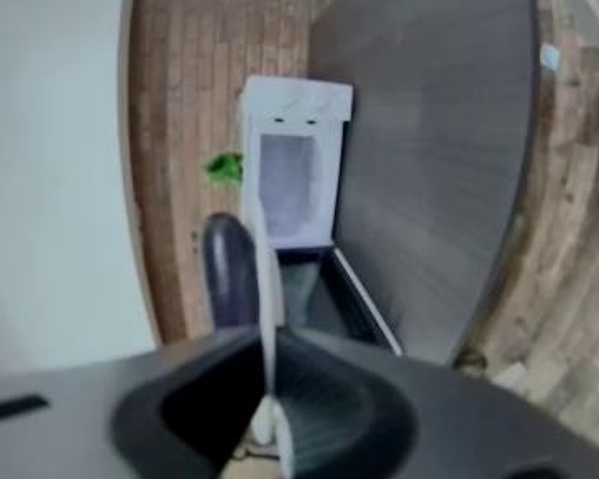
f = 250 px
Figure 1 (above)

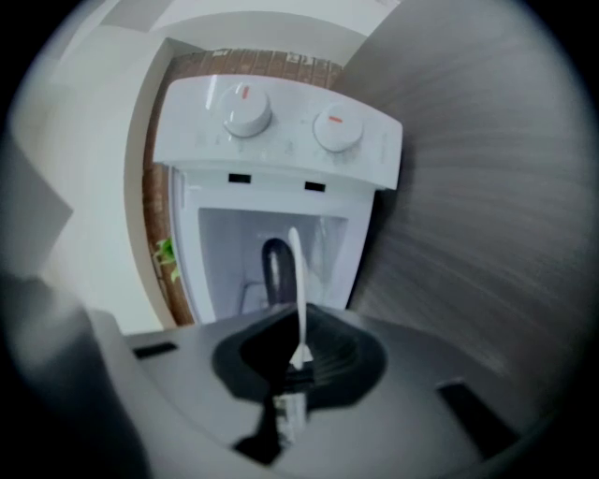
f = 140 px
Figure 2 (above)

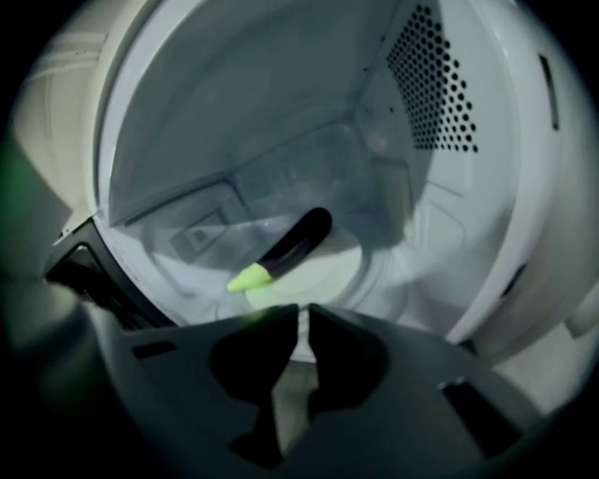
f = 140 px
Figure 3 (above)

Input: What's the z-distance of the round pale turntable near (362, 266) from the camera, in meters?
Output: around 0.14 m
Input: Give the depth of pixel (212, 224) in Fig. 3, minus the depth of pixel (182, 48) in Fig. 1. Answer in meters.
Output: -0.40 m
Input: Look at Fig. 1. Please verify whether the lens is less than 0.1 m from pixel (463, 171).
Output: no
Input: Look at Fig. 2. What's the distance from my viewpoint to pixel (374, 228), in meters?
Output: around 0.19 m
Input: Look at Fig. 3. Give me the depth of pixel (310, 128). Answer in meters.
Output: around 0.18 m
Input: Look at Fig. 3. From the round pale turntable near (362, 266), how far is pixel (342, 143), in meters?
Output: around 0.19 m
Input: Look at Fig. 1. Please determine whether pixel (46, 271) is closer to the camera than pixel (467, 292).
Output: no
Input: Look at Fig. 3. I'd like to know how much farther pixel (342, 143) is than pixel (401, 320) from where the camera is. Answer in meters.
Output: around 0.12 m
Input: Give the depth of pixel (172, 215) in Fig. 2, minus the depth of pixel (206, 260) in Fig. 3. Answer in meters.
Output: -0.11 m
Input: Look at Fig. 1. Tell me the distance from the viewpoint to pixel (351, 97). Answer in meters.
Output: around 0.53 m
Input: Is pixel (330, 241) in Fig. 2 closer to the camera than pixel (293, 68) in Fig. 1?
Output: yes
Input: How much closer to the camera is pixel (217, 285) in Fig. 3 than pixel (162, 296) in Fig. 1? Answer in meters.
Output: 0.85 m
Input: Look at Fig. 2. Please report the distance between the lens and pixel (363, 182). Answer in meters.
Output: around 0.14 m
